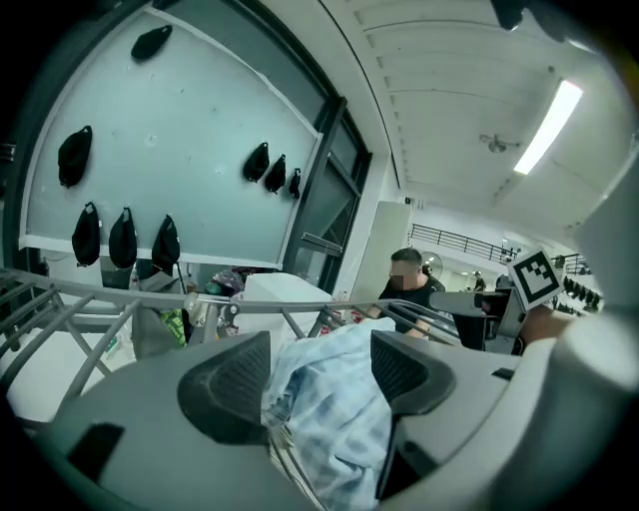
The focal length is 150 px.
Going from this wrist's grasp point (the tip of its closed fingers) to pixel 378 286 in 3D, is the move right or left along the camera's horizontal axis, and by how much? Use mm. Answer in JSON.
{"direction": "right", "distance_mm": 654}

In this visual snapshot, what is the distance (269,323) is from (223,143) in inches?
36.78

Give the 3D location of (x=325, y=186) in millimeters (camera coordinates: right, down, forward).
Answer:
(48, -680, 1426)

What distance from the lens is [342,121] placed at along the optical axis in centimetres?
136.9

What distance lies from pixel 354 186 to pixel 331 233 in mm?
638

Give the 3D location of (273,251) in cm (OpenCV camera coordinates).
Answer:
(-37.3, -2.7, 114.5)

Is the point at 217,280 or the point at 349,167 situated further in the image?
the point at 349,167

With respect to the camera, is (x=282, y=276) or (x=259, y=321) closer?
(x=259, y=321)

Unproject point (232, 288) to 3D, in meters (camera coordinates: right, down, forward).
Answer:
(-0.672, 0.261, 1.034)

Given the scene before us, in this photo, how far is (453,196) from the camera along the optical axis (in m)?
2.195

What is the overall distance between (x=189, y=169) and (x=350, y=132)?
1.777 m

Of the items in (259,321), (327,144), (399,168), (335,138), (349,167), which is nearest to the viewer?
(259,321)

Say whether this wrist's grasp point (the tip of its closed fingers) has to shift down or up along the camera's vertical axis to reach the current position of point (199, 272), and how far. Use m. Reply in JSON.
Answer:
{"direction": "down", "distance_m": 0.083}

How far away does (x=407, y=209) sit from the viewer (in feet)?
5.229

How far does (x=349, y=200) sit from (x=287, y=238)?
42.86 inches

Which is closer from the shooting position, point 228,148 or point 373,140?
point 228,148

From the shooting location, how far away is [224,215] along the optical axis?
0.776 metres

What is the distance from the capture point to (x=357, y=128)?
1482 mm

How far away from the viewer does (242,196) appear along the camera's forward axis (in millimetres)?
828

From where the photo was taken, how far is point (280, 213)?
3.594ft

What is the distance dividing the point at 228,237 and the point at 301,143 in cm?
89.6

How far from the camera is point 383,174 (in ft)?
5.840

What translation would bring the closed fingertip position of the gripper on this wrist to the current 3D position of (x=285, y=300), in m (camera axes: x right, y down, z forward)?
(-0.130, 0.105, 0.384)

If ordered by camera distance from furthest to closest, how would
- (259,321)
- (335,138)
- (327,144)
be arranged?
1. (335,138)
2. (327,144)
3. (259,321)

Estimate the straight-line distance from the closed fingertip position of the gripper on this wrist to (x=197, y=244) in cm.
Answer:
90.6

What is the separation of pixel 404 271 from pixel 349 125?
1.725 metres

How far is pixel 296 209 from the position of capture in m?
1.166
